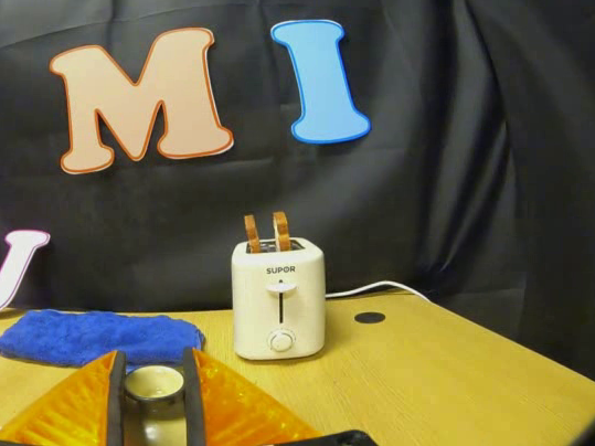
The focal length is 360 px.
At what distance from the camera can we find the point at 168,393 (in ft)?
0.373

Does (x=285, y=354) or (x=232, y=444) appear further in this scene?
(x=285, y=354)

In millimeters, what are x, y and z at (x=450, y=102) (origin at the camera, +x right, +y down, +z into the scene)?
(363, -275, 693)

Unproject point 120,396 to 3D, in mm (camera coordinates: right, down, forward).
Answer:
(-53, 70, 97)

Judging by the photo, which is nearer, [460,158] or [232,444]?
[232,444]

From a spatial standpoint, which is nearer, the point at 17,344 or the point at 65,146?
the point at 17,344

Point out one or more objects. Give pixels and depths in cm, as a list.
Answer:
- white toaster [278,315]: 43.4 cm
- beige teacup lid [152,417]: 10.6 cm

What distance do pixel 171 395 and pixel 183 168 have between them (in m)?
0.619

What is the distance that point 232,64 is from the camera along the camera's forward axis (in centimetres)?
67.3

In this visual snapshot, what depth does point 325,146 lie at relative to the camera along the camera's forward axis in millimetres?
694

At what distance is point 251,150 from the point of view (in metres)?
0.685

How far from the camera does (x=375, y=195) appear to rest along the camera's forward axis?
2.292 feet

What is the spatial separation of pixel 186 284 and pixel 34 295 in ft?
1.290

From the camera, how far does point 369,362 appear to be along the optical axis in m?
0.434

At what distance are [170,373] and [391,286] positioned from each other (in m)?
0.657

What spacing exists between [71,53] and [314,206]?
2.221 ft

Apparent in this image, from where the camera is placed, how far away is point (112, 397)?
93 mm

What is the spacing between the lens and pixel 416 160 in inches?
27.51
